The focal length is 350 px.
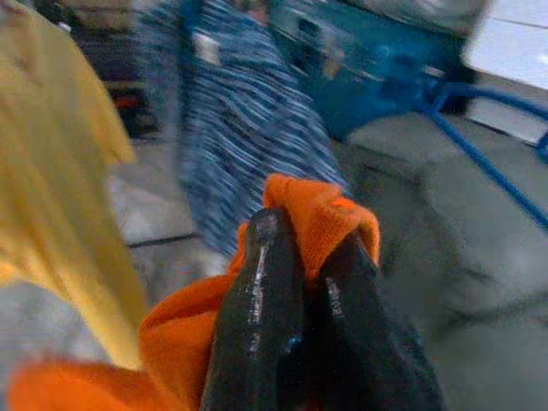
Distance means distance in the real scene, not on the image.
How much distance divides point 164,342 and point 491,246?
532 millimetres

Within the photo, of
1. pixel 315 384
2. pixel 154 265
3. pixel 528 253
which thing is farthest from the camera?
pixel 154 265

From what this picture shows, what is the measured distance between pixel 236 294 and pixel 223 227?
54.4 centimetres

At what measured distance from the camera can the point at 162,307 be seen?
8.2 centimetres

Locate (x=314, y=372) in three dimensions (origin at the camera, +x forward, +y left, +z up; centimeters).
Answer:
(6.4, -0.7, -3.1)

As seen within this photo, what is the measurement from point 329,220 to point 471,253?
0.51m

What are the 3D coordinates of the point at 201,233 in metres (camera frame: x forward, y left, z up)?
(0.646, 0.141, -0.051)

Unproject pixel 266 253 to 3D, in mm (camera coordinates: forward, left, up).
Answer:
(69, 2, -10)

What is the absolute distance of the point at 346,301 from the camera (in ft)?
0.20

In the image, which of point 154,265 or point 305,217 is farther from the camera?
point 154,265

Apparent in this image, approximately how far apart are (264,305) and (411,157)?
629mm

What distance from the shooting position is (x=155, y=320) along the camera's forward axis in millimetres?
79

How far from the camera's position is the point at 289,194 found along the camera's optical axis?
0.09m

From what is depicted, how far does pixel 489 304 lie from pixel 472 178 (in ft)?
0.65

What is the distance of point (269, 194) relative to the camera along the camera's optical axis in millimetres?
104

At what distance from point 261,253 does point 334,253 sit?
0.047 feet

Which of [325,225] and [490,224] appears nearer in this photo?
[325,225]

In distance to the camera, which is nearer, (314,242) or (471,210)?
(314,242)

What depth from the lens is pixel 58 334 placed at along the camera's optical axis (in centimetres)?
82.7

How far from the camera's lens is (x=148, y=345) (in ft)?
0.24

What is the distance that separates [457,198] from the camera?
540mm

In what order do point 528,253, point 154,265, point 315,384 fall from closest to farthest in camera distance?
point 315,384, point 528,253, point 154,265

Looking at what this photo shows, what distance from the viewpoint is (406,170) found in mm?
625
